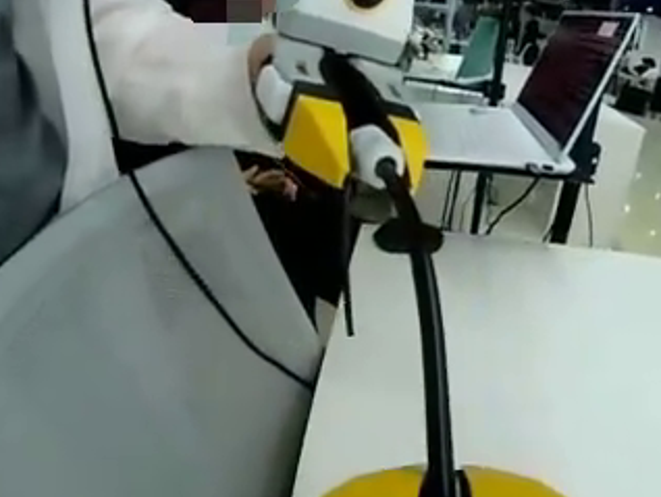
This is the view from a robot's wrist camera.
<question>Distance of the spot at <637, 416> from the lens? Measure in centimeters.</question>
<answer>It's 34 cm away.</answer>
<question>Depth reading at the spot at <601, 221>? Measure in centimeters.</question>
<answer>Approximately 190 cm.</answer>
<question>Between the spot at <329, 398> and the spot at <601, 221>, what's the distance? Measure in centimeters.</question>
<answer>Estimated: 204 cm.</answer>
